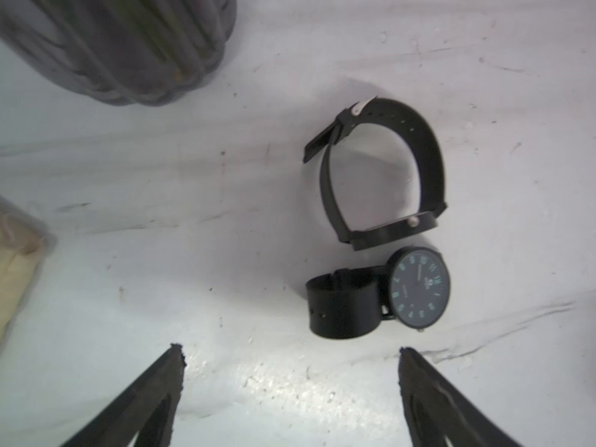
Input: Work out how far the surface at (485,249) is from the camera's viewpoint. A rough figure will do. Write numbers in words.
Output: One hundred fifty-two millimetres.
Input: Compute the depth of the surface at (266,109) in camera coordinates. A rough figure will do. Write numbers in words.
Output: One hundred thirty-eight millimetres.
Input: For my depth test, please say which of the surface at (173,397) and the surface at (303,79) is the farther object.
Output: The surface at (303,79).
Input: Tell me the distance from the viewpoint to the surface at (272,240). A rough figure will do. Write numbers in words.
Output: One hundred thirty-nine millimetres.
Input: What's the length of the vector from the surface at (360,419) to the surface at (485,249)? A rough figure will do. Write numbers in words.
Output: One hundred eighteen millimetres.
